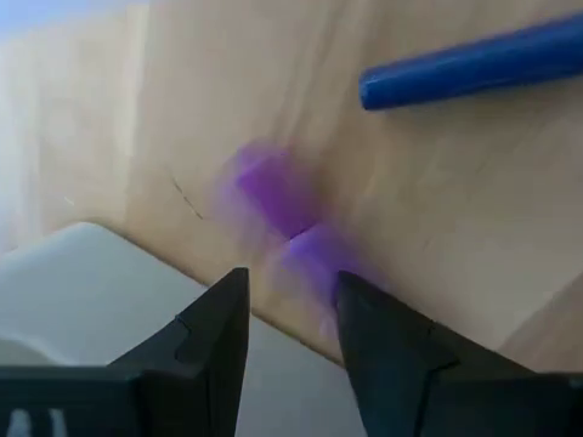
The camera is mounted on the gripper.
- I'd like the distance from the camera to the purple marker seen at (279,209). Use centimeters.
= 12.2
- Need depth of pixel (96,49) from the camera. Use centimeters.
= 12.0
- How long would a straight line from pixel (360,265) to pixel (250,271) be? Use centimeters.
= 3.9
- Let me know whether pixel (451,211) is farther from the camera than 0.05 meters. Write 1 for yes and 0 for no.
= 1
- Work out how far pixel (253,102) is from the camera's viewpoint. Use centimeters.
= 11.0
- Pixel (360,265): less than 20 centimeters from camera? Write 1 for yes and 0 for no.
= 1
